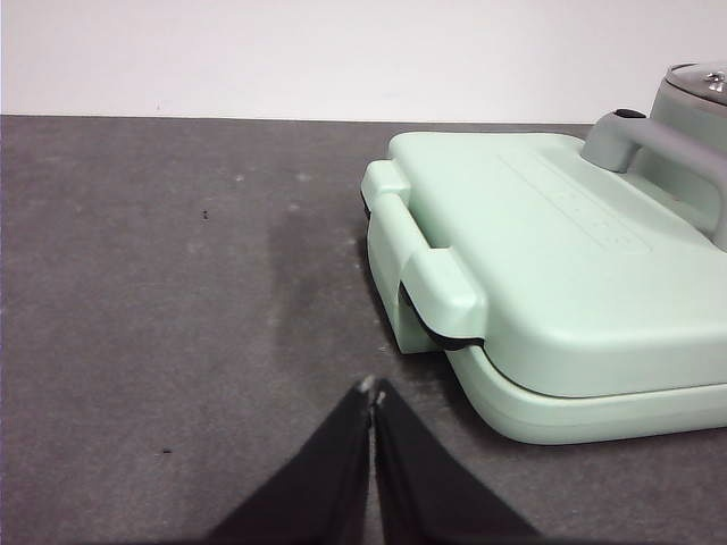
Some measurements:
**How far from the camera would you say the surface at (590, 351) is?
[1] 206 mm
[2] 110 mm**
1

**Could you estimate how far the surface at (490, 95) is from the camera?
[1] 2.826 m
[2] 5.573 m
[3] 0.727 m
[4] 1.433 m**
3

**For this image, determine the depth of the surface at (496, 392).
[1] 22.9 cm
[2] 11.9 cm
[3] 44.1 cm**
1

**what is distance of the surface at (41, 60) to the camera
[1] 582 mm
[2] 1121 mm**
1

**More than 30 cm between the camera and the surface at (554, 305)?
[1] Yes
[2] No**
2

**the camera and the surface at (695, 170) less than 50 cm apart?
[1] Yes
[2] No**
1

